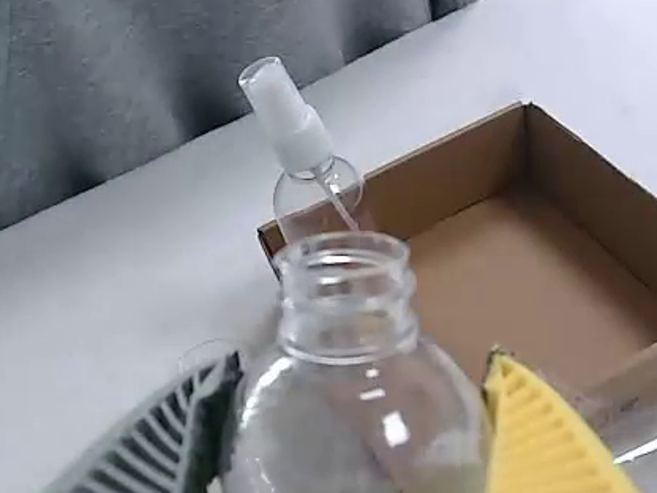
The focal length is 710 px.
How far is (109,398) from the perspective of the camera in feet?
1.165

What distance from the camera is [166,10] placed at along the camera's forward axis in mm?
434

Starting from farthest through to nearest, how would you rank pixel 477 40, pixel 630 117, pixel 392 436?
pixel 477 40, pixel 630 117, pixel 392 436

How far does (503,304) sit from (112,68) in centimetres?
26.8

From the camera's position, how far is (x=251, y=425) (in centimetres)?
11.3

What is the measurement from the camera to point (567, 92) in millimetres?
438

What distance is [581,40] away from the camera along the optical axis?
0.469 metres

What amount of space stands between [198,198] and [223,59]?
9.8 centimetres

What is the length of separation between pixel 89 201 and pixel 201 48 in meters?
0.125

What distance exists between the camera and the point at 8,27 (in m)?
0.391

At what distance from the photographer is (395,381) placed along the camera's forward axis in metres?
0.109

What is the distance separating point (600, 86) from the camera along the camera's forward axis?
436mm

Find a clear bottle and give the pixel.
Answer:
(345, 438)

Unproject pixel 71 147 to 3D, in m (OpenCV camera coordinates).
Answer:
(-0.166, -0.064, 0.457)

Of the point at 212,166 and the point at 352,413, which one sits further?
the point at 212,166

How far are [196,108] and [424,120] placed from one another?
15.8 cm

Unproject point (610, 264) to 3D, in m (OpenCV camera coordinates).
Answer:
(0.133, 0.008, 0.341)

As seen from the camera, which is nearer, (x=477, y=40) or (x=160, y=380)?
(x=160, y=380)
